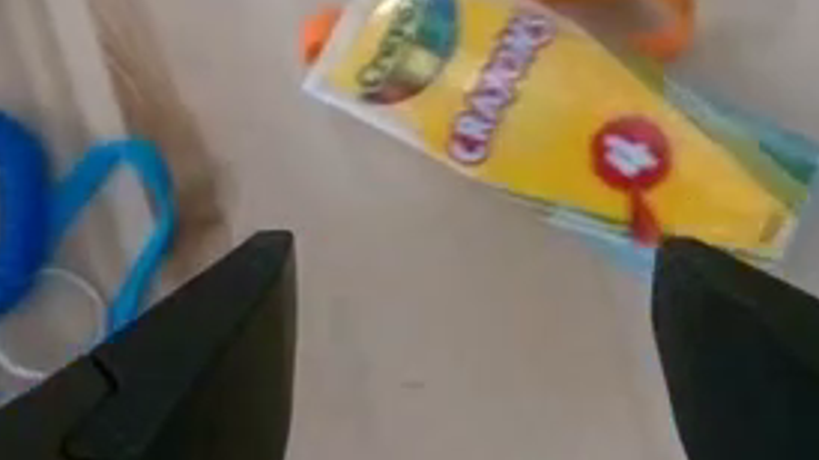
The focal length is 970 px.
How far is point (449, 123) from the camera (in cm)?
18.9
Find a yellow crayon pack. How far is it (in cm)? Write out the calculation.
Pixel: (560, 138)
Opposite edges: (345, 8), (792, 238)
Apparent size = √((792 − 345)² + (238 − 8)²) = 503 px
True size ≈ 9.6 cm
Depth = focal length × true size / apparent size = 970 × 9.6 / 503 = 18.5 cm
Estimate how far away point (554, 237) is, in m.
0.200
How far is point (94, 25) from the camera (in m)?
0.216
